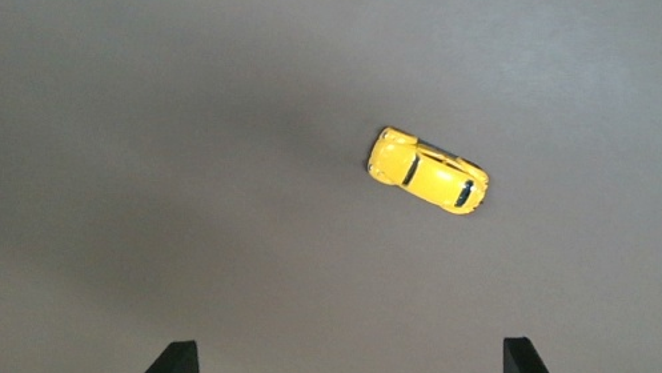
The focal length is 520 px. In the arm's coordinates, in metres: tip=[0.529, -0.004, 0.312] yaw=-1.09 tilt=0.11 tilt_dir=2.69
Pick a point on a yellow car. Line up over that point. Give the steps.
Yellow car: at (429, 172)
Going straight down, the gripper lands at: (398, 172)
Error right in the picture ≈ 0.025 m
Error up in the picture ≈ 0.000 m
Picture right, in the arm's axes = (cos(yaw), sin(yaw)) = (cos(-1.09), sin(-1.09)) = (0.462, -0.887)
Picture up, in the arm's axes = (-sin(yaw), cos(yaw)) = (0.887, 0.462)
Move = error right * picture right + error up * picture up = 0.025 * (0.462, -0.887) + 0.000 * (0.887, 0.462) = (0.012, -0.022) m
Goal = tip + move = (0.529, -0.004) + (0.012, -0.022) = (0.541, -0.026) m
Length of the move = sqrt(0.012^2 + (-0.022)^2) = 0.025 m
Lined up before moving (within 0.02 m)? 0.025 >= 0.02, so no
